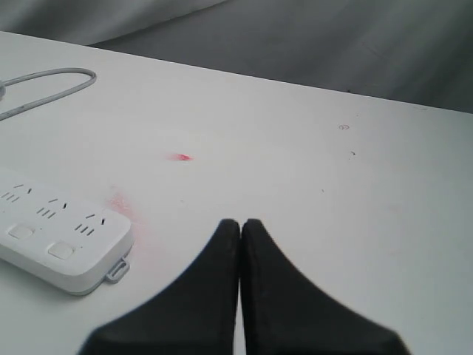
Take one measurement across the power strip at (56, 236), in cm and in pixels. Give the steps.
True span ~ 7.2 cm
Endpoints: (40, 278), (72, 197)
Span in pixels = sqrt((72 - 40)**2 + (278 - 197)**2) = 87 px
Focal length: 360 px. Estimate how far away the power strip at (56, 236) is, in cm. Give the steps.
Depth = focal length * true span / span in pixels = 360 * 7.2 / 87 = 29.8 cm
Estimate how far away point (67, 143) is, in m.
0.44
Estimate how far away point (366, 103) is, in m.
0.63
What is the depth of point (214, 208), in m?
0.36
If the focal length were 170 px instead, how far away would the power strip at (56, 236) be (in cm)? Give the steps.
Depth = focal length * true span / span in pixels = 170 * 7.2 / 87 = 14.1 cm
